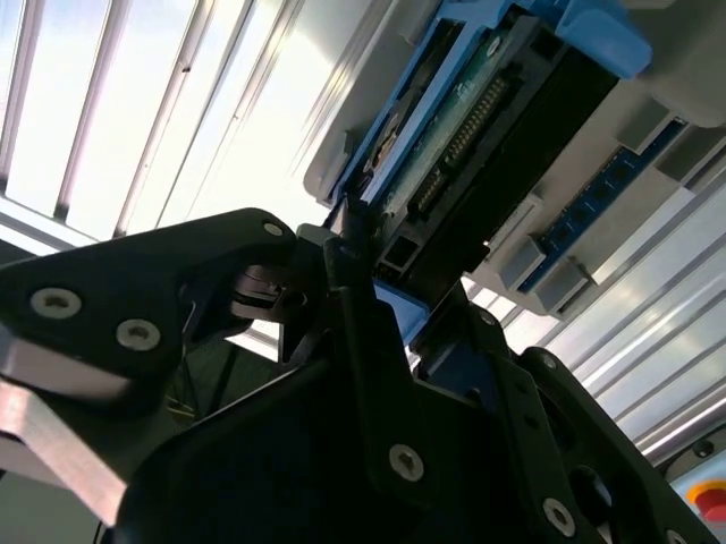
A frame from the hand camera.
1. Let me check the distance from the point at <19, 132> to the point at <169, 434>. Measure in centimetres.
30.1
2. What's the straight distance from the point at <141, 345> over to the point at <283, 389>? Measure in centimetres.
2.5
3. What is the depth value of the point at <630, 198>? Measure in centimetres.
28.6
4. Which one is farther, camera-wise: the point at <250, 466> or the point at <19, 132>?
point at <19, 132>
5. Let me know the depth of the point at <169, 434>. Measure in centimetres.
6.9
